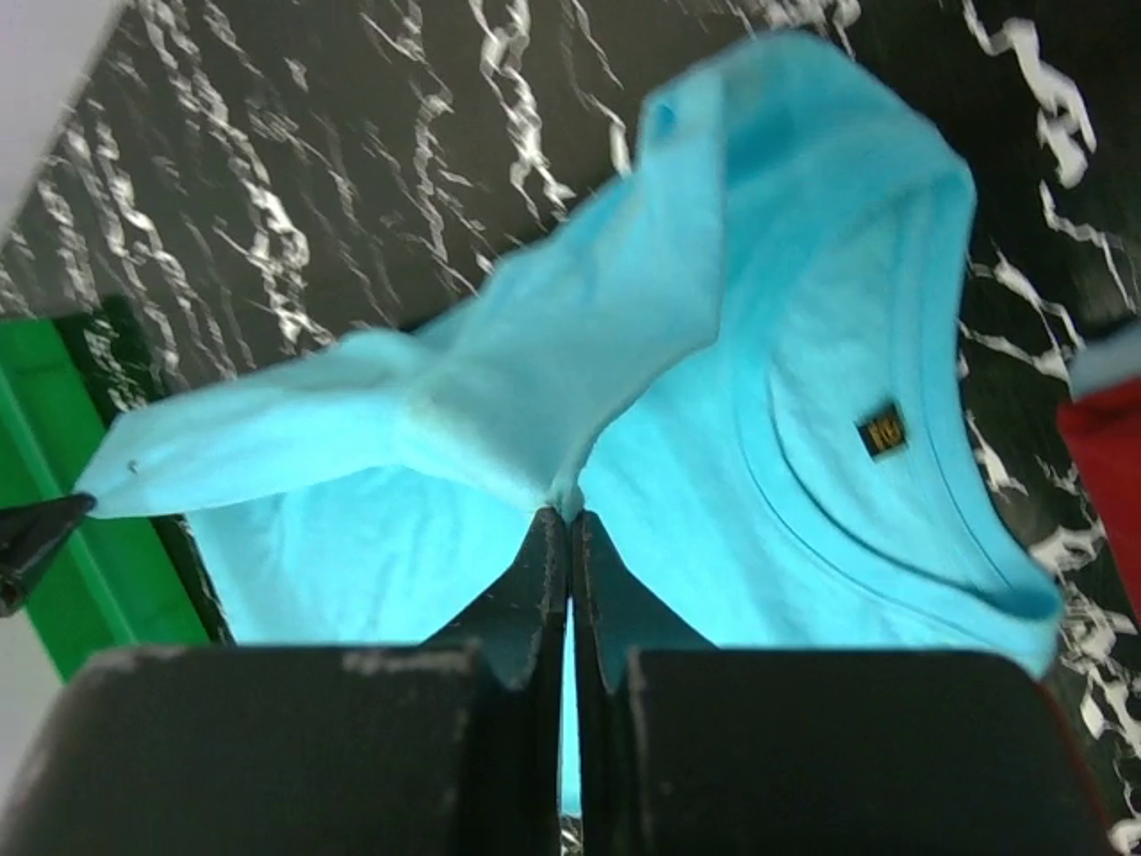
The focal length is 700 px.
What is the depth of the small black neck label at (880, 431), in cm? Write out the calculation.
Physical span ≈ 1.6 cm
Edge pixels: (862, 440), (901, 423)
Apparent span = √((901 − 862)² + (440 − 423)²) = 43 px
Distance = focal length × physical span ÷ apparent span = 700 × 1.6 ÷ 43 = 26.0 cm
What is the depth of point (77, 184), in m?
0.553
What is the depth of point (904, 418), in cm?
26.9
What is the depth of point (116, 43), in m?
0.473
